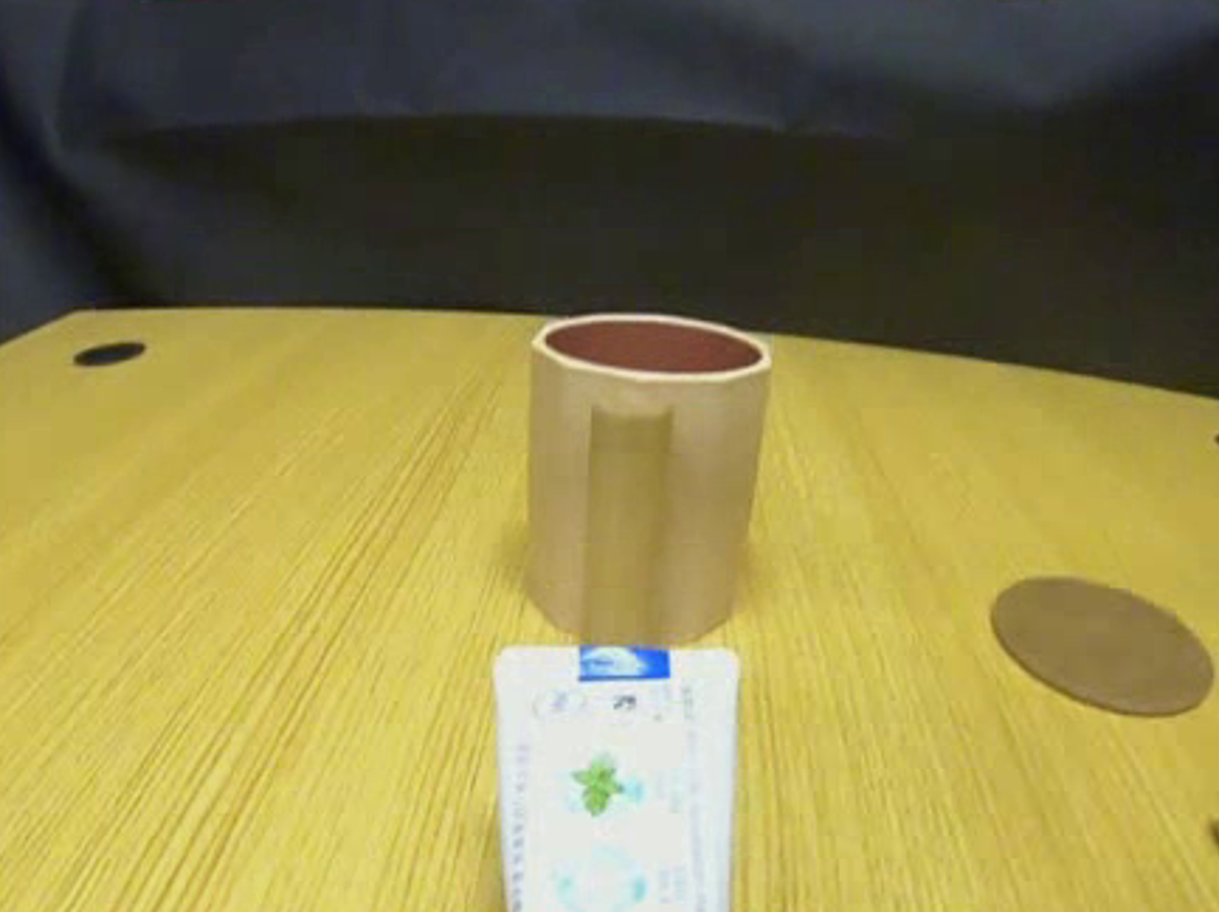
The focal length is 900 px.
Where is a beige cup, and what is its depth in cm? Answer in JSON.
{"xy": [643, 463], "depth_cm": 21.4}
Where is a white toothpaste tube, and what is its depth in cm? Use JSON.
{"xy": [617, 716], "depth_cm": 13.9}
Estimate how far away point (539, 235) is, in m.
0.604
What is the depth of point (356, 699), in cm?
24.2
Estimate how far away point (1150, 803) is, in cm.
21.8
